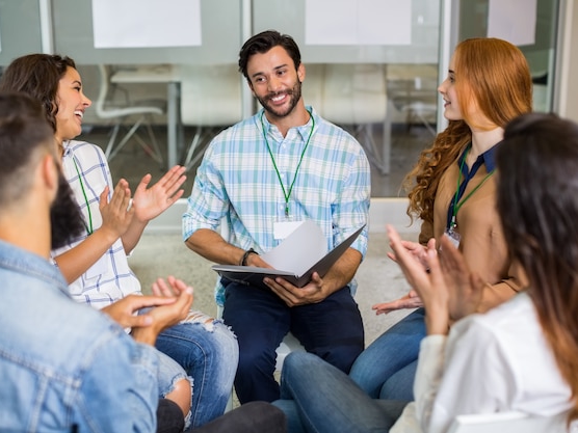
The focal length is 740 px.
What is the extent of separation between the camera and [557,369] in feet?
4.04

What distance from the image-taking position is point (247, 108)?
496 cm

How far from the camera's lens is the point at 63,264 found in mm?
2031

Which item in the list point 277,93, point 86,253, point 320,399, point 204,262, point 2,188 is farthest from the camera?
point 204,262

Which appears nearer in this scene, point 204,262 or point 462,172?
point 462,172

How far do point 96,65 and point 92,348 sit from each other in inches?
157

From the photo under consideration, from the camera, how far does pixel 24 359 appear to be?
114 cm

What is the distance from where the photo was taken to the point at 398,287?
13.3 feet

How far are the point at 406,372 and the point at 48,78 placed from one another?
1.36 m

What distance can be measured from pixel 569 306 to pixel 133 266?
3.52 meters

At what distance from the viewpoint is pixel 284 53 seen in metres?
2.78

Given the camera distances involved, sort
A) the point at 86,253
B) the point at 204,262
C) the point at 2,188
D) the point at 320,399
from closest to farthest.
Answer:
the point at 2,188, the point at 320,399, the point at 86,253, the point at 204,262

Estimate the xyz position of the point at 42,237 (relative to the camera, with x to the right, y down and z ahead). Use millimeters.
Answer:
(-432, 36, 1288)

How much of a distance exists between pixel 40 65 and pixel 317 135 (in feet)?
3.33

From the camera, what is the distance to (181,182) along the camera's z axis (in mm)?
2153

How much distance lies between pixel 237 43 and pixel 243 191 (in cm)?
234

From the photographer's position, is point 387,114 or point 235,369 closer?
point 235,369

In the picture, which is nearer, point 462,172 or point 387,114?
point 462,172

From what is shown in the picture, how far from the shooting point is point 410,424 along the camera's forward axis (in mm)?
1450

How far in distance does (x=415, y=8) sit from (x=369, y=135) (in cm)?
92

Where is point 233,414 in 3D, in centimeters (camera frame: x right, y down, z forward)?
(-12, 42, 157)

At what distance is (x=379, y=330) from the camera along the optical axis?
3510mm

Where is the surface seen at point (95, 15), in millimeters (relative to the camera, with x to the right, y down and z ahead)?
(-1246, -1296, 4737)
